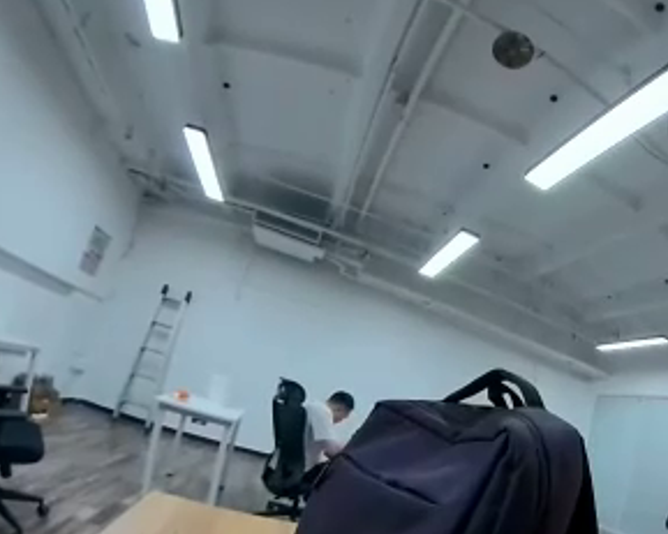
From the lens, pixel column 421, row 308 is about 5.04 m away.
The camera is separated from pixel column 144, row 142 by 4.25 m.
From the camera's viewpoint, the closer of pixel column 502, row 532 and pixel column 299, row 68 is pixel column 502, row 532.
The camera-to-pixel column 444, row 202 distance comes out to 4.19 m.
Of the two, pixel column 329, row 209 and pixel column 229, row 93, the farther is pixel column 329, row 209.
